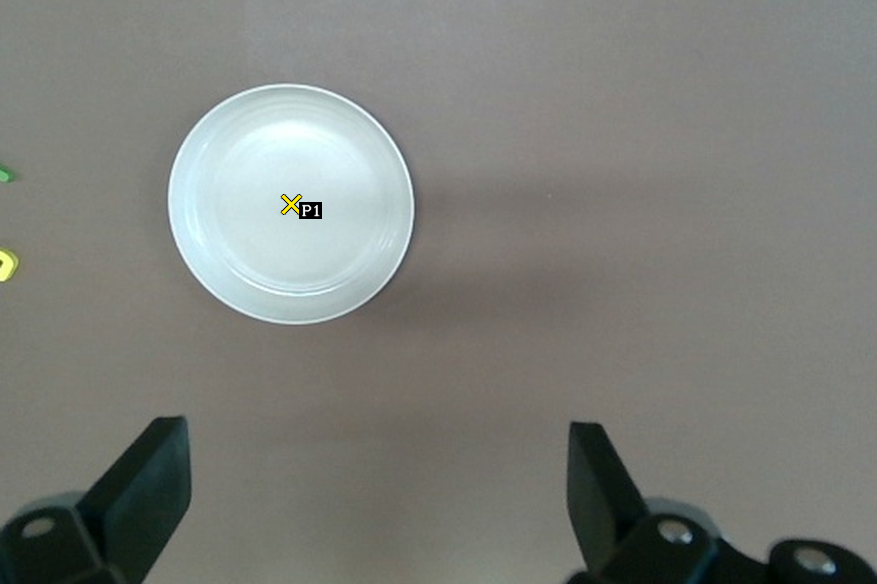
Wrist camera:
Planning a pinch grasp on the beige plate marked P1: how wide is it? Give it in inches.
7.8 in
